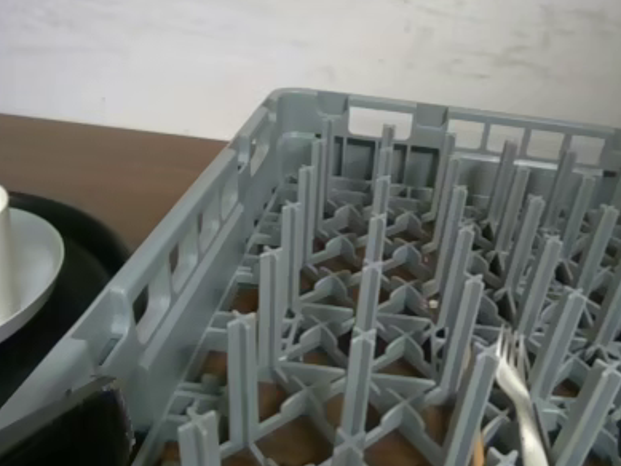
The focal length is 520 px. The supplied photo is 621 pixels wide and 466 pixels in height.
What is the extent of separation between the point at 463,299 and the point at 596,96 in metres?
0.40

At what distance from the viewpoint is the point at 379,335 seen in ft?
1.10

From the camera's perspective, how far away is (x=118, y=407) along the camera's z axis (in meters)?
0.10

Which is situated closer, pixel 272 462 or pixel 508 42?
pixel 272 462

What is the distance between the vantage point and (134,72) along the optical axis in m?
0.62

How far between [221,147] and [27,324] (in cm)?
32.2

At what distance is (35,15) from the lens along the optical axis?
60.4 cm

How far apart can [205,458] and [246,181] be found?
0.22 metres

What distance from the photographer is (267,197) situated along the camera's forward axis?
0.45 m

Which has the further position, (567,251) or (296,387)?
(567,251)

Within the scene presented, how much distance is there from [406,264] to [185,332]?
0.605 feet

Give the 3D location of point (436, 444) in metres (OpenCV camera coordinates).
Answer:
(0.066, 0.109, 0.264)

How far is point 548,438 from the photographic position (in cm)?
26.2

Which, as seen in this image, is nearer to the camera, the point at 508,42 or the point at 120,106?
the point at 508,42

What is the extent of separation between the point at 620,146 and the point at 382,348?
0.32 meters

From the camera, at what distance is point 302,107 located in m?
0.50

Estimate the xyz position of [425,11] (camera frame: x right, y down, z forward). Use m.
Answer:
(0.121, -0.233, 0.526)

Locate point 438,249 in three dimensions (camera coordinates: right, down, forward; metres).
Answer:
(0.105, 0.014, 0.417)

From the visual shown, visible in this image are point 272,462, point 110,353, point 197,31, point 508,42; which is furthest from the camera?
point 197,31

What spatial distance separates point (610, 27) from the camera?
498 mm

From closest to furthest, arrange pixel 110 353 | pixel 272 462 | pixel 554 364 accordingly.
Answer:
pixel 110 353 < pixel 272 462 < pixel 554 364

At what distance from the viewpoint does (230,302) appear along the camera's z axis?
14.12 inches

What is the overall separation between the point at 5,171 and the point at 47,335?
27.0 cm
